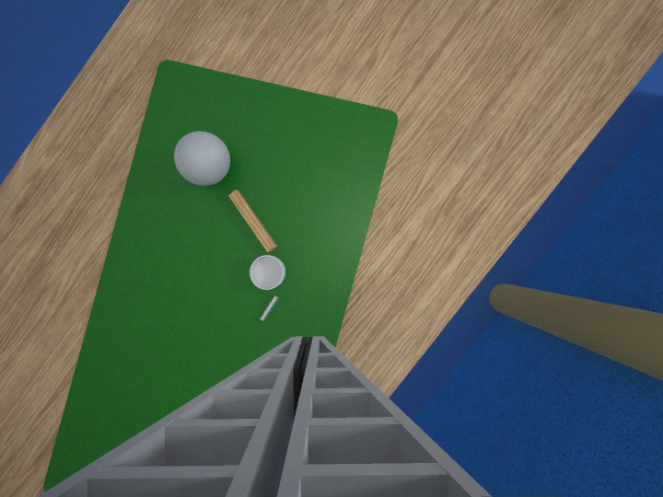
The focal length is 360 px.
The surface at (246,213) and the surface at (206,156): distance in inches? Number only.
3.5

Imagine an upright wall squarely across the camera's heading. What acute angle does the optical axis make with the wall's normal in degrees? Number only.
84

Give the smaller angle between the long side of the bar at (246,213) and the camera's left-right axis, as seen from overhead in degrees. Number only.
55

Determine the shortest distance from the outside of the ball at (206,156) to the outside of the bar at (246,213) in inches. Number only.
0.9

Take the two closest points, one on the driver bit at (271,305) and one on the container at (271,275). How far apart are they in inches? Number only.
0.4

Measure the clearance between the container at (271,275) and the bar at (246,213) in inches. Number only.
0.2

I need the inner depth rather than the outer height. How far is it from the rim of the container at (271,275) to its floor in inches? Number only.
0.6

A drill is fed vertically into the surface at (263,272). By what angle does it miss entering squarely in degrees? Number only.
0

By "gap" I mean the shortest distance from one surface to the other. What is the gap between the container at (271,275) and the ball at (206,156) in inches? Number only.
4.5

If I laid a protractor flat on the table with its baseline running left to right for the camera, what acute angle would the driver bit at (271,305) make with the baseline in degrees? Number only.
57

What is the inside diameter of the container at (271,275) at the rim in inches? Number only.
1.7

